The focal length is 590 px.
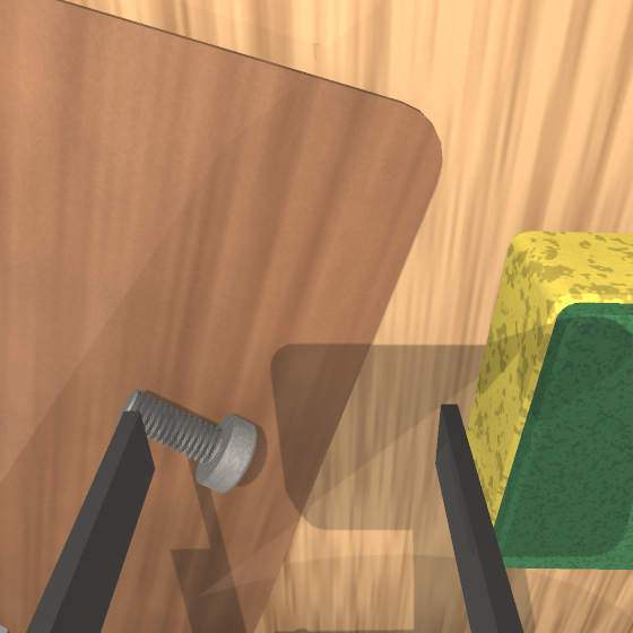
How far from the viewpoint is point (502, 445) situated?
132 millimetres

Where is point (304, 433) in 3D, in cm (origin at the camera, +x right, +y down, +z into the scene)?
(-0.3, 3.2, 16.0)

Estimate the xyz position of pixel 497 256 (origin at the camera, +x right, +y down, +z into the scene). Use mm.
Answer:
(41, -14, 134)

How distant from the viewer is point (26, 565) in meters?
0.192

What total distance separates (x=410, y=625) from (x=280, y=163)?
0.180 m

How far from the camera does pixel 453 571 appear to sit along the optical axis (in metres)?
0.199

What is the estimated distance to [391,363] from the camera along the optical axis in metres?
0.150

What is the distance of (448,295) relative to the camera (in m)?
0.139

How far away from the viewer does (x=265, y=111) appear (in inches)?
4.49

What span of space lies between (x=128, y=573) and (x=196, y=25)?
0.553ft

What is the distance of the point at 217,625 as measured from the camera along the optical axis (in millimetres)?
212

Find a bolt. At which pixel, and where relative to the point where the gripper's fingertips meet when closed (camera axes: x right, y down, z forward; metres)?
(199, 440), offset (-0.024, 0.005, 0.023)

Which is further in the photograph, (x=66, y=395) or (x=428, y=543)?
(x=428, y=543)

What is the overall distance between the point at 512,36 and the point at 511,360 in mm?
64

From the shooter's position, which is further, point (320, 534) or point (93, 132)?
point (320, 534)

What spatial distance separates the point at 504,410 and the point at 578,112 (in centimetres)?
6.4

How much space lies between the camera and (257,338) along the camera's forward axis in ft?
0.470

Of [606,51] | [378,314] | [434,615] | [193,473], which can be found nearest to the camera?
[606,51]
